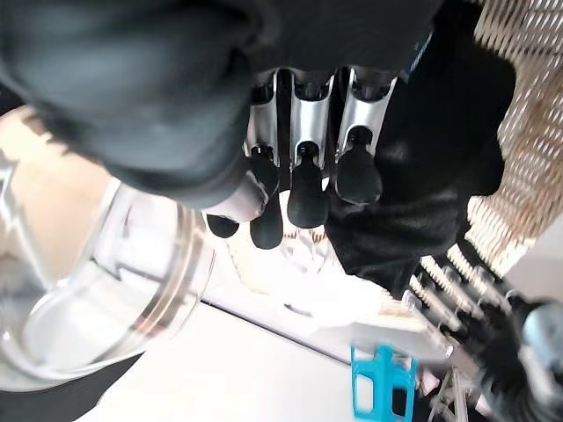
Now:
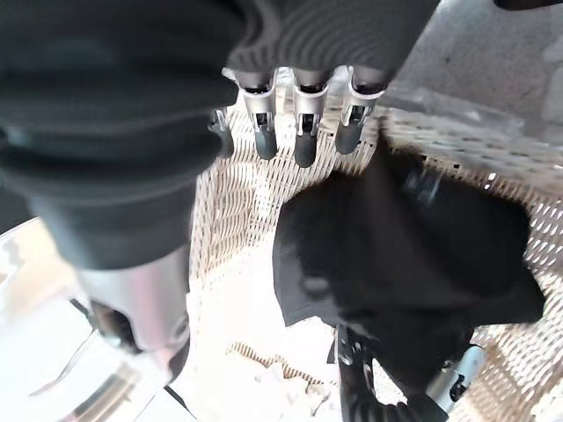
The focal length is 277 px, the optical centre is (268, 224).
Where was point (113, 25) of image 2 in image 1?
on the gripper
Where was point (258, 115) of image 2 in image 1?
moved
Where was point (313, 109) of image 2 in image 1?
moved
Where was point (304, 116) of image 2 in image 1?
moved
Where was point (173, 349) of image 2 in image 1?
moved
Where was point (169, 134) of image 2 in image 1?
on the gripper
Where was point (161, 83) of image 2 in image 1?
on the gripper
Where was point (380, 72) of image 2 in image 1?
on the gripper
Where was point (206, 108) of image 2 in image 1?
on the gripper
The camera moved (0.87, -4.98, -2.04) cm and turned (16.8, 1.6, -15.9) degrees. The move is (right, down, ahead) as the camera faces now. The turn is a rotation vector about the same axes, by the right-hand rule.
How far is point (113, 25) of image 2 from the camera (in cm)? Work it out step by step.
In image 1: it moves with the camera, so can't triangulate
Depth by eye ≈ 4.0 cm
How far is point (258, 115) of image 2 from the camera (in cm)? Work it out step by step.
In image 1: it moved, so can't triangulate
Depth by eye ≈ 14.3 cm
